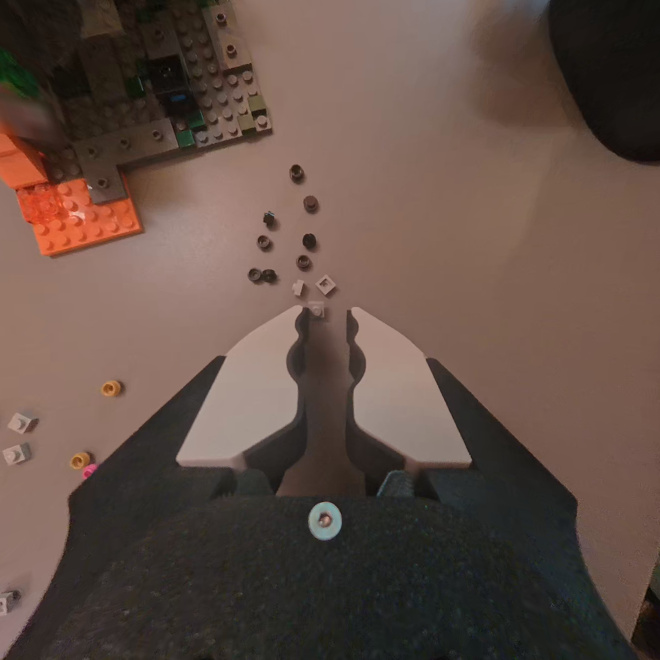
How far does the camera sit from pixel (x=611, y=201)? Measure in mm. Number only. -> 162
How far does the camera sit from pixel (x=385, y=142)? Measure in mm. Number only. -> 155
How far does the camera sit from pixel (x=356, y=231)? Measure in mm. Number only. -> 153
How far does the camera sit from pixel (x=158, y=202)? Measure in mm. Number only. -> 146
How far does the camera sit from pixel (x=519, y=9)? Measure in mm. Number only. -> 160
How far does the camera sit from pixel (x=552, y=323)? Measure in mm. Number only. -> 159
